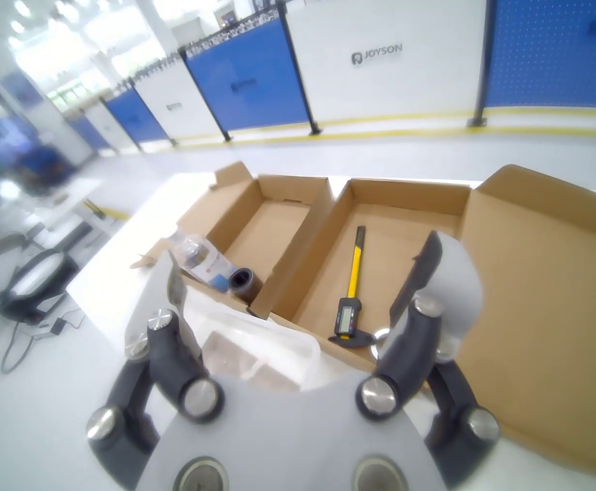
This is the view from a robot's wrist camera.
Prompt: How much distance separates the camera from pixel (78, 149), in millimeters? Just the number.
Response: 4601

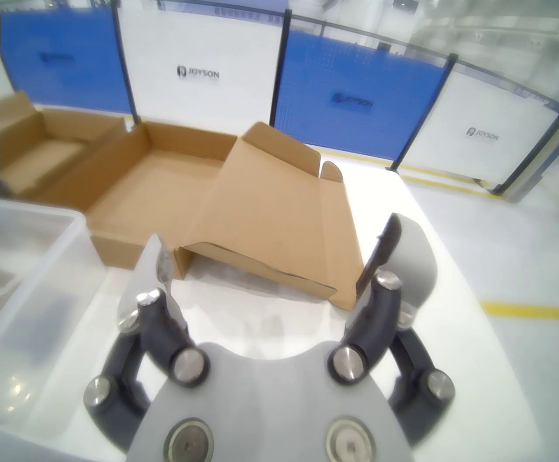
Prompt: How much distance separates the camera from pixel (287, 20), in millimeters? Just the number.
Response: 1670

